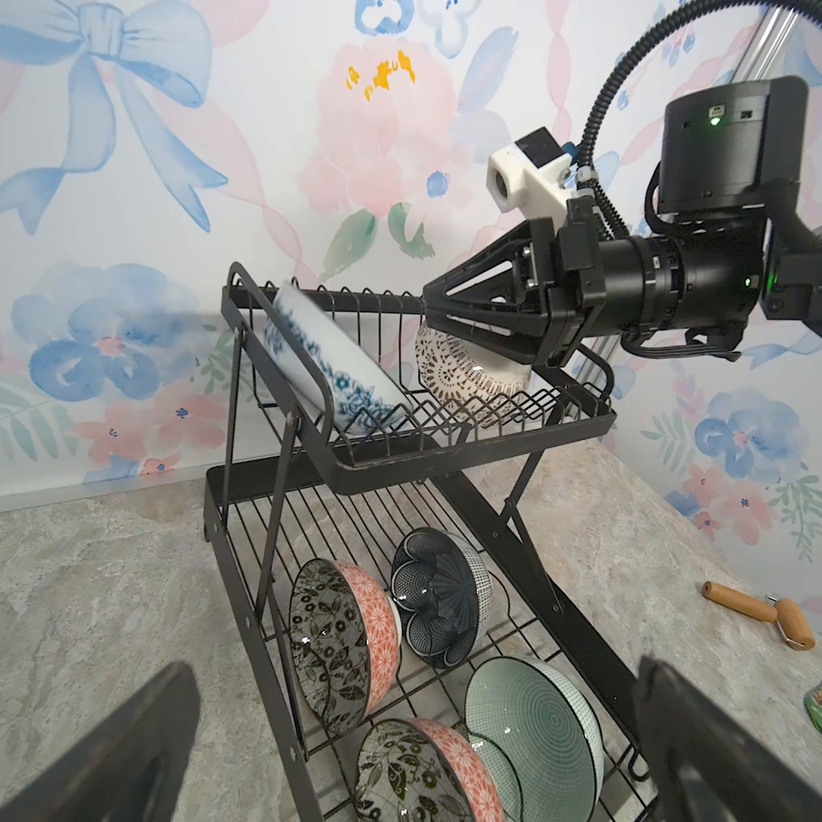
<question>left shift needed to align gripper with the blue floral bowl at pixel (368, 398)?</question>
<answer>yes</answer>
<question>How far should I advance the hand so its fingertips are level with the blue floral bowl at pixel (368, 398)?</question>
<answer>Looks like 7.4 in.</answer>
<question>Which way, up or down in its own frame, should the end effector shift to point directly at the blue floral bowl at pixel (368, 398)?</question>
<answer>Go down.</answer>
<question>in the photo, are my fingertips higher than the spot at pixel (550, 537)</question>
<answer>No.</answer>
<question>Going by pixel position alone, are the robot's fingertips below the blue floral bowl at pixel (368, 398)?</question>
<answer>Yes.</answer>
